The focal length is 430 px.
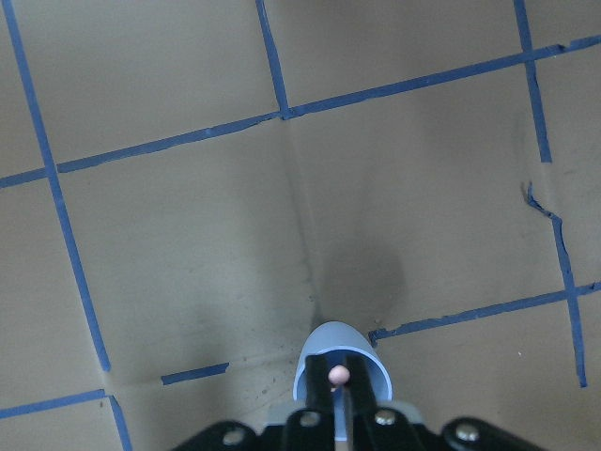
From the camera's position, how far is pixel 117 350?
1.497 feet

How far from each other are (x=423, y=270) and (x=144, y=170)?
299 mm

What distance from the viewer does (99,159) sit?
437 mm

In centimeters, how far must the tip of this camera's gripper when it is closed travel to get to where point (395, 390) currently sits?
32.4

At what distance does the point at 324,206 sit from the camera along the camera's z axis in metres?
0.43

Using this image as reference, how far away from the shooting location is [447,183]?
0.43 metres

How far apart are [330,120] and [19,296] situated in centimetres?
37.1

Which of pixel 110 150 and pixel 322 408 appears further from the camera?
pixel 110 150

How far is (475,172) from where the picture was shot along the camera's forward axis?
0.43 m

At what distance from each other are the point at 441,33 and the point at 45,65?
1.284 ft

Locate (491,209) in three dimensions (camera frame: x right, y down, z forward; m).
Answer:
(0.184, -0.012, 0.431)

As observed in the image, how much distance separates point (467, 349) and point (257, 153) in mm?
292

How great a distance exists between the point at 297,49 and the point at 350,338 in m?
0.28

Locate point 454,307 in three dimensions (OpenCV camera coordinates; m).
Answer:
(0.151, 0.087, 0.441)

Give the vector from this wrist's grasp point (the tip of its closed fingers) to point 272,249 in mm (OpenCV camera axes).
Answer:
(-45, -33, 281)

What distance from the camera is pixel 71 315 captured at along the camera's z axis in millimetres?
454

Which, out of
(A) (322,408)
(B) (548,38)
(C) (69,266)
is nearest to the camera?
(A) (322,408)

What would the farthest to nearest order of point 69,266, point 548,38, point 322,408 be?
1. point 69,266
2. point 548,38
3. point 322,408

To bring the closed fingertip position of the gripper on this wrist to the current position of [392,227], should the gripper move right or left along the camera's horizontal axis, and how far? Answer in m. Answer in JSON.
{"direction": "right", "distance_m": 0.075}

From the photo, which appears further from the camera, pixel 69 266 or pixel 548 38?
pixel 69 266

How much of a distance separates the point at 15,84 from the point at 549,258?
22.20 inches

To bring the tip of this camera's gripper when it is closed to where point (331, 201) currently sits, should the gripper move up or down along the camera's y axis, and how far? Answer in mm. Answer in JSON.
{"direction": "up", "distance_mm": 81}

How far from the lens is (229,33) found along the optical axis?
1.387 feet

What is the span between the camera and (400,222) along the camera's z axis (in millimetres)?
435

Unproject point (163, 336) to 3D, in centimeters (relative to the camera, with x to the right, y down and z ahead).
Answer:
(-14.9, 11.9, 45.3)

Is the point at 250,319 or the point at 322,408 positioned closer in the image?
the point at 322,408

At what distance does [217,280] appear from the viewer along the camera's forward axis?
446 mm
